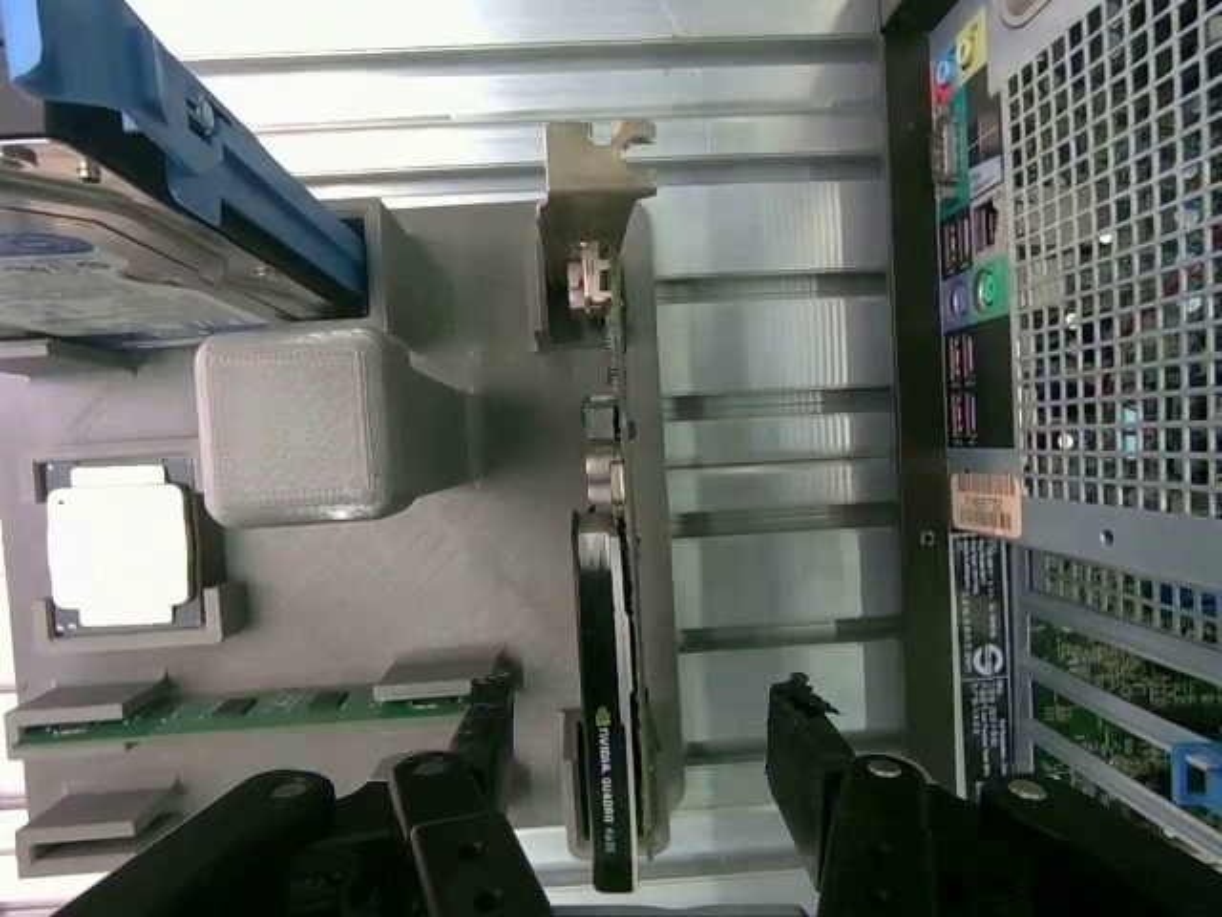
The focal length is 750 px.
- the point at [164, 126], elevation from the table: 5 inches.
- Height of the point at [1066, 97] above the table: 3 inches.
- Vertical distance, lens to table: 10 inches.
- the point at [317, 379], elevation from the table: 6 inches.
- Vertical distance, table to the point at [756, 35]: 0 inches.
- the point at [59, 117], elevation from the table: 6 inches.
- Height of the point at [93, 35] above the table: 6 inches.
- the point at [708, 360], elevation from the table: 0 inches.
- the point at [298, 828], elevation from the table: 6 inches.
